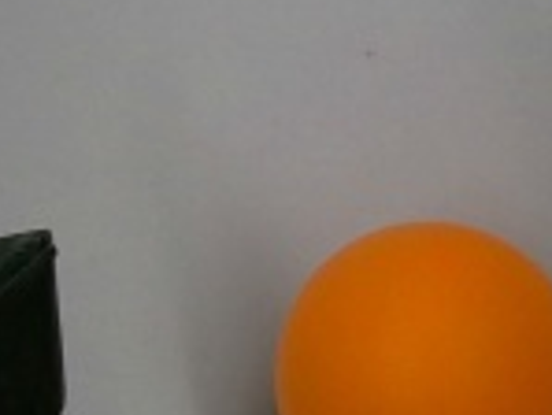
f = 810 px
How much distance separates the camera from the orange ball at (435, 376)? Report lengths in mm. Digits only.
88
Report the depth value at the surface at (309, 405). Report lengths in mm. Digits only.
97
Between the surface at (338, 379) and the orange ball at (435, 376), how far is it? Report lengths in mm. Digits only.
12
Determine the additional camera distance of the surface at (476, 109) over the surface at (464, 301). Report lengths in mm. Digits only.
45
